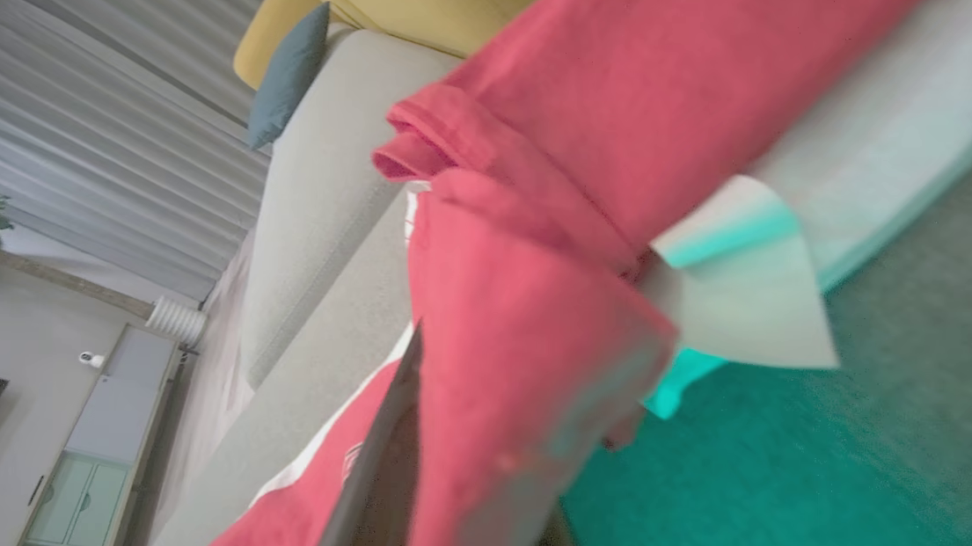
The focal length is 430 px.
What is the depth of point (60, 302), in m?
2.92
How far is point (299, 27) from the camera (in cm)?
152.5
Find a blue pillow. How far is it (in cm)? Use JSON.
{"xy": [295, 58], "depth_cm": 145.5}
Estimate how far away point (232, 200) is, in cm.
358.9
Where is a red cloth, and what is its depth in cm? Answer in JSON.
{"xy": [652, 74], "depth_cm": 11.9}
